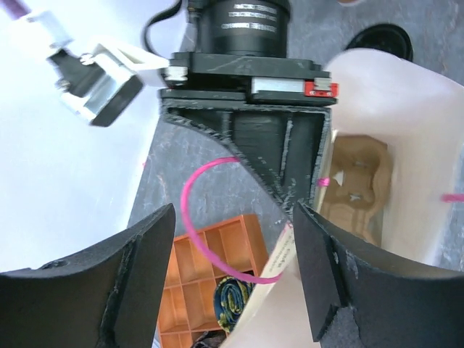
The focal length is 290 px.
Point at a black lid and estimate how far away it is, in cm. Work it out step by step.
Position in the image: (387, 38)
Endpoints: (357, 34), (411, 44)
Size in the image = sqrt((411 - 357)**2 + (44 - 34)**2) = 55 px
True size ~ 7.2 cm
Depth = focal length * true size / size in the image = 290 * 7.2 / 55 = 38.0 cm
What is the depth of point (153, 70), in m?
0.16
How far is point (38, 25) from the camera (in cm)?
13.8
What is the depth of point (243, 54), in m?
0.16
